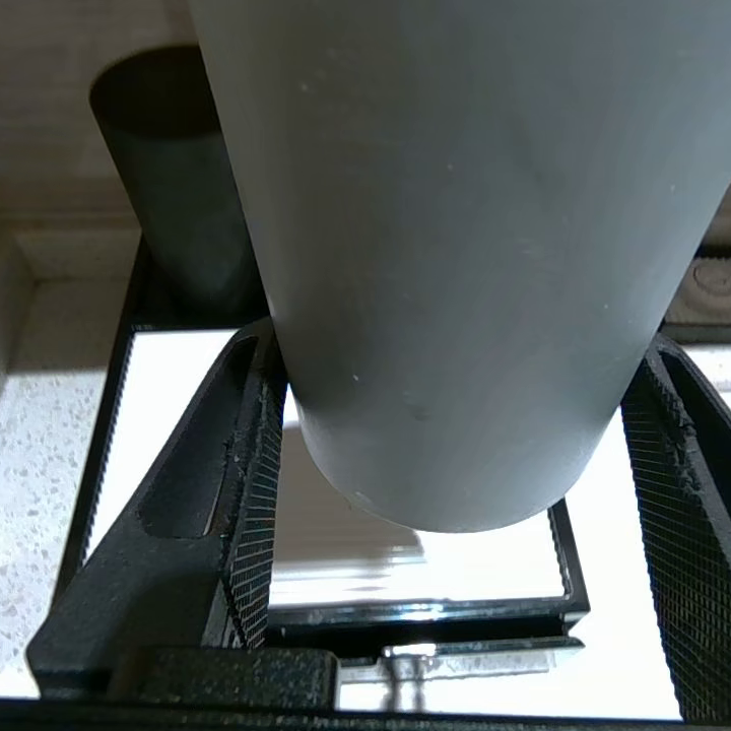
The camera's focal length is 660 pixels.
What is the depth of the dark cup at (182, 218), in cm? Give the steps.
True size ~ 13.2 cm
Opposite edges: (138, 54), (212, 325)
Size in the image = sqrt((212 - 138)**2 + (325 - 54)**2) = 281 px
Depth = focal length * true size / size in the image = 660 * 13.2 / 281 = 31.0 cm
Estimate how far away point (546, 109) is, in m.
0.058
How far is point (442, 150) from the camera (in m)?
0.063
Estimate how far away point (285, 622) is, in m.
0.261
